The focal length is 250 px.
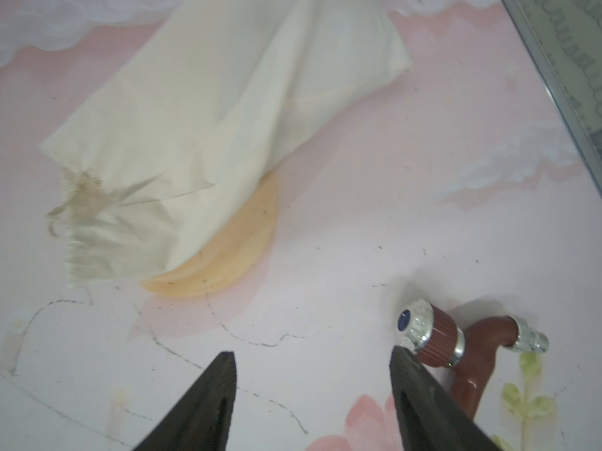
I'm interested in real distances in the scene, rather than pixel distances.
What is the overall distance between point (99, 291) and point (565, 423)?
1.252 feet

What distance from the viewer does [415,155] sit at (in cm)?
22.7

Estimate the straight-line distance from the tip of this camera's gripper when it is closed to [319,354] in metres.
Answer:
0.117

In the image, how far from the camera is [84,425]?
0.202 meters

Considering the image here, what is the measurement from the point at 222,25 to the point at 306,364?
9.99 inches

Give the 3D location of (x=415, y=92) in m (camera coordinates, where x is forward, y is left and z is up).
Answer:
(0.237, -0.111, 0.120)

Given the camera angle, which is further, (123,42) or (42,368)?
(123,42)

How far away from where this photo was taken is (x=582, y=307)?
7.91 inches

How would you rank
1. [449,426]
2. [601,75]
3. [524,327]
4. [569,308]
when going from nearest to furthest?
[449,426] → [524,327] → [569,308] → [601,75]

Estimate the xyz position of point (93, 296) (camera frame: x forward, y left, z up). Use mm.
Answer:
(217, 171, -55)

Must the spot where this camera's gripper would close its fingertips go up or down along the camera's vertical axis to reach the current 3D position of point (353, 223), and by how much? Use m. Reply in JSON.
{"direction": "up", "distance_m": 0.051}

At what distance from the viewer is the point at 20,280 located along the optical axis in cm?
22.1

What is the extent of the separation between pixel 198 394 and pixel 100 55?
31.7 centimetres

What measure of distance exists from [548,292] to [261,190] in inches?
10.10

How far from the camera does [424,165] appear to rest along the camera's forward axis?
0.225 meters

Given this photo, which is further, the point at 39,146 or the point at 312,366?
the point at 39,146

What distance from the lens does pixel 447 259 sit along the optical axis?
0.692 feet

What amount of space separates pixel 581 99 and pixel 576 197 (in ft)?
0.461

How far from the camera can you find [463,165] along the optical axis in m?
0.224

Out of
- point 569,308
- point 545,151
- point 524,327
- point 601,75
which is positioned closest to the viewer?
point 524,327

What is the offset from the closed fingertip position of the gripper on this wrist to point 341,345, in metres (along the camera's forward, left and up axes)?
(0.107, -0.028, -0.041)

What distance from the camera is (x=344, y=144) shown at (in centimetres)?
23.0

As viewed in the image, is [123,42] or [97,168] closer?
[97,168]

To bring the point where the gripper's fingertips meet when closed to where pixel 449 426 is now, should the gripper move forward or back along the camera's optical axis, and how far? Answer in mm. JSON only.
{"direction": "back", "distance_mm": 36}

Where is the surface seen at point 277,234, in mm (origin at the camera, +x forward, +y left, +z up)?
(219, 19, -7)

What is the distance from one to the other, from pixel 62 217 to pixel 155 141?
99mm

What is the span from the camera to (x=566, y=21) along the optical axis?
262 mm
